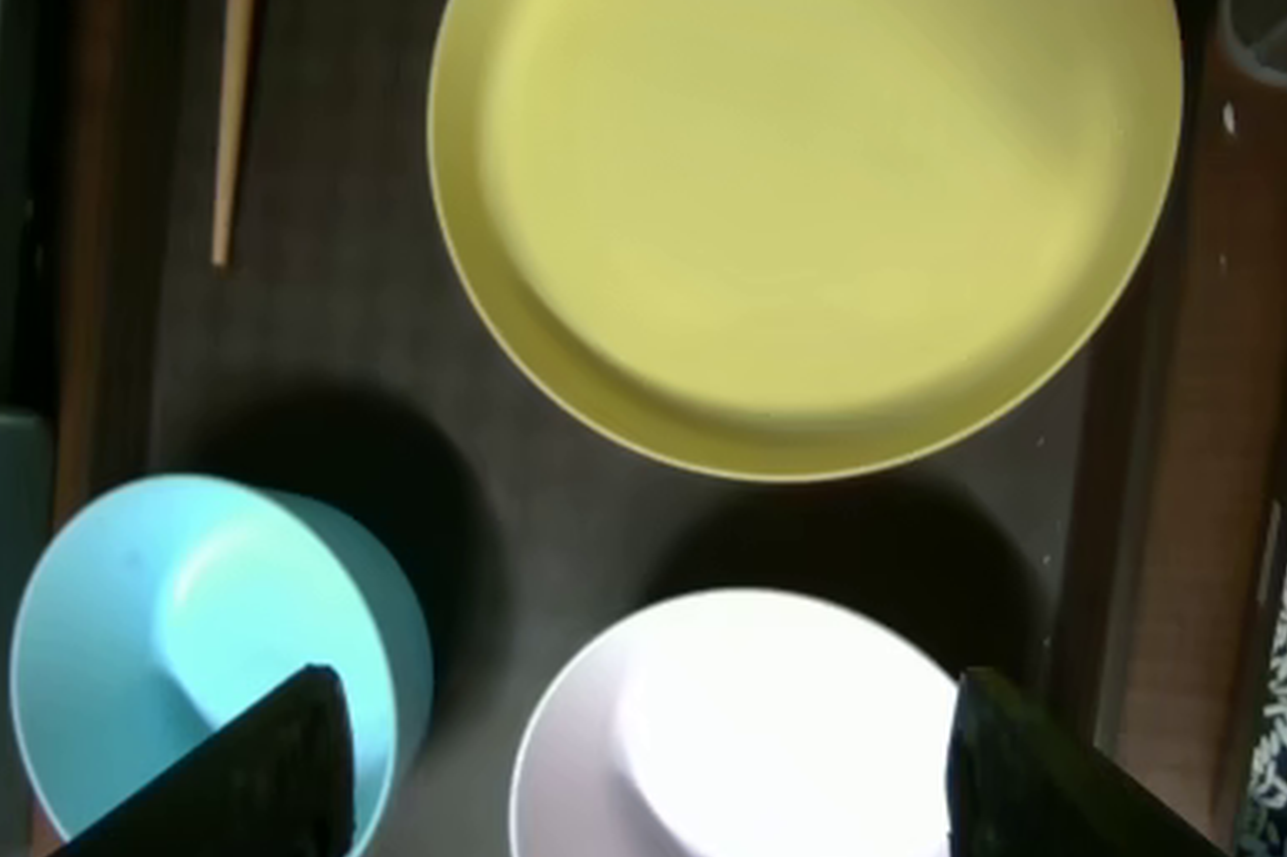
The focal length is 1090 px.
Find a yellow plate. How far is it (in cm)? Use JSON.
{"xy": [805, 68], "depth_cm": 28.1}
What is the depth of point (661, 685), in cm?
28.4
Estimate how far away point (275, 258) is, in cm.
32.5
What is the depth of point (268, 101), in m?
0.33
